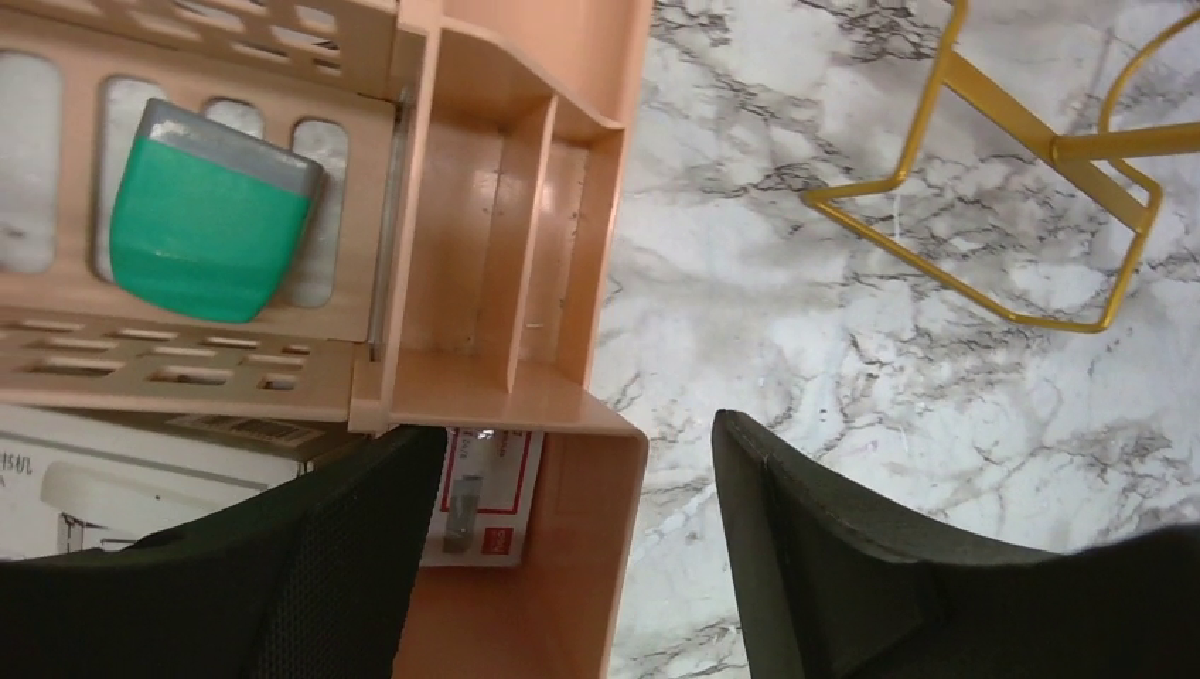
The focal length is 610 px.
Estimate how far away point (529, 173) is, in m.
0.178
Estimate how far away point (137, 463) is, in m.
0.125
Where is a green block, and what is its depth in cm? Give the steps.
Position in the image: (207, 227)
Edges: (169, 309), (242, 131)
Apparent size = √((242 - 169)² + (309 - 131)²) = 192 px
Physical size ≈ 5.3 cm
Distance from the camera = focal length × physical size / apparent size = 610 × 5.3 / 192 = 16.8 cm
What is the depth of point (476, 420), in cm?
13.6
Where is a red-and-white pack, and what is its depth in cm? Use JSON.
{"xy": [480, 488], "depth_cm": 22.0}
